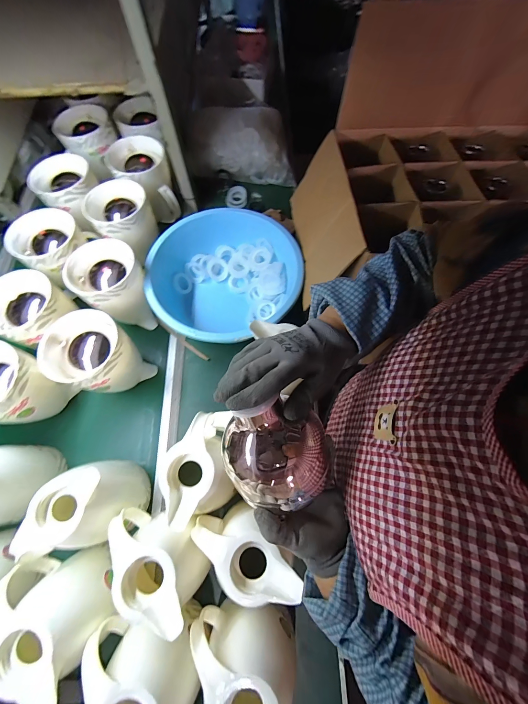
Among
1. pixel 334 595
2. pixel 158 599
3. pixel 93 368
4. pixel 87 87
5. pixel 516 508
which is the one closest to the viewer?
pixel 516 508

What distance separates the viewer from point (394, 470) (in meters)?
0.267

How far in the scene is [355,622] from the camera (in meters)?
0.285

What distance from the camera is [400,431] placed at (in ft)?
0.890

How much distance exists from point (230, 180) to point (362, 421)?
923 mm

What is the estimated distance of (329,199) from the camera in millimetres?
648

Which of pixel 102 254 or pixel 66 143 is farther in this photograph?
pixel 66 143

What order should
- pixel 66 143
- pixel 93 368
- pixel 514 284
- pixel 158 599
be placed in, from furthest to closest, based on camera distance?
pixel 66 143 → pixel 93 368 → pixel 158 599 → pixel 514 284

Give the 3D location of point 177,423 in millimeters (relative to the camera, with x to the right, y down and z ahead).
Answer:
(-198, 163, 639)

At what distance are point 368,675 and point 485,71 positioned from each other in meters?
1.172

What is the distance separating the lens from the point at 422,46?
1.926 feet

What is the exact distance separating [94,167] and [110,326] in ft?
1.926

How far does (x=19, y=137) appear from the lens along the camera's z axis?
0.933 m

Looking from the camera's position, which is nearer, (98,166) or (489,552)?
(489,552)

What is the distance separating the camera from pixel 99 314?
23.40 inches

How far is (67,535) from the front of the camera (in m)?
0.437

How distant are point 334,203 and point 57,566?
2.959ft

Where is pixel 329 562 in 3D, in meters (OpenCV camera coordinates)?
(0.074, 0.236, 0.315)

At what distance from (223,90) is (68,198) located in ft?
2.487

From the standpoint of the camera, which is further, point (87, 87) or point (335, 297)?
point (87, 87)

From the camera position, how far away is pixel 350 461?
1.120ft

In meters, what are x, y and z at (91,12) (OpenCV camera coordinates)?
(-0.482, -0.948, 0.783)

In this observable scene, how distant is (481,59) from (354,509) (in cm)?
99.6
